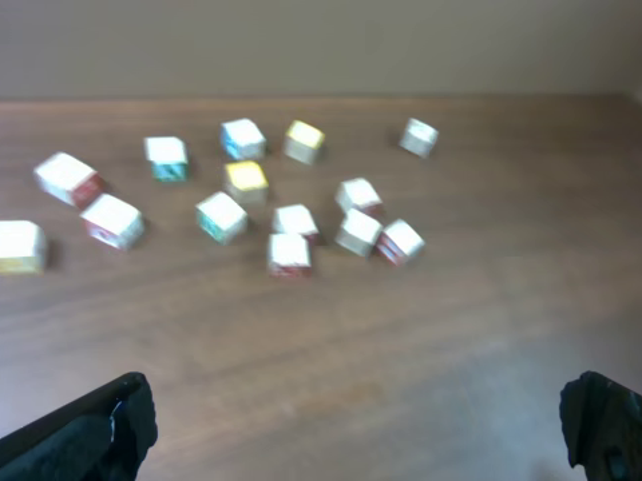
**If the pale wooden cube at (357,235) were knocked directly away from the plain-faced cube at (111,215), would it slide toward the left or right edge of the picture?**
Right.

**From the camera's view, which of left or right makes the statement 'the pale wooden cube at (357,235) lies to the ___ of the plain-faced cube at (111,215)' true?**
Right.

